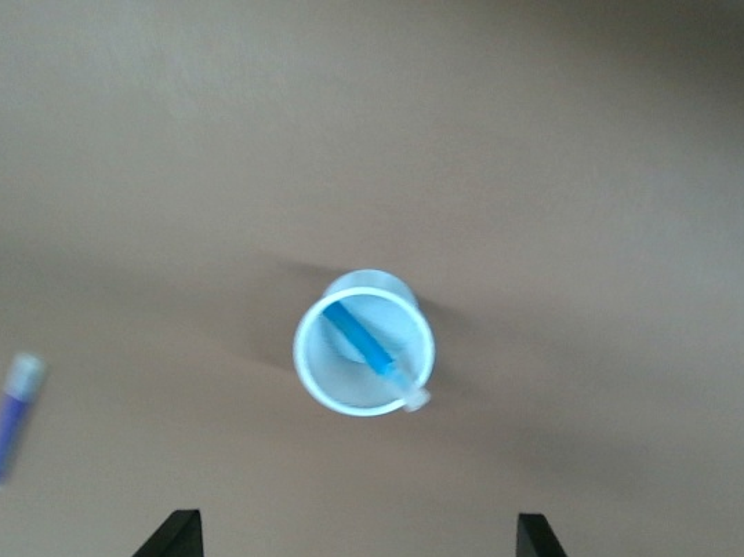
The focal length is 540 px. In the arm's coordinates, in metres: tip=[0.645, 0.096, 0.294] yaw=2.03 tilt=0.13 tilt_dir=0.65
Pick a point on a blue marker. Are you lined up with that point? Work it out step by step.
Blue marker: at (28, 368)
Going straight down, the gripper lands at: (374, 338)
Gap right in the picture ≈ -0.291 m
Gap up in the picture ≈ -0.033 m
Picture right, in the arm's axes = (cos(yaw), sin(yaw)) = (cos(2.03), sin(2.03)) = (-0.443, 0.896)
Picture up, in the arm's axes = (-sin(yaw), cos(yaw)) = (-0.896, -0.443)
Move = gap right * picture right + gap up * picture up = -0.291 * (-0.443, 0.896) + (-0.033) * (-0.896, -0.443) = (0.158, -0.246) m
Goal = tip + move = (0.645, 0.096) + (0.158, -0.246) = (0.803, -0.150) m
Length of the move = sqrt(0.158^2 + (-0.246)^2) = 0.292 m
Lined up (within 0.02 m)? 0.292 >= 0.02, so no
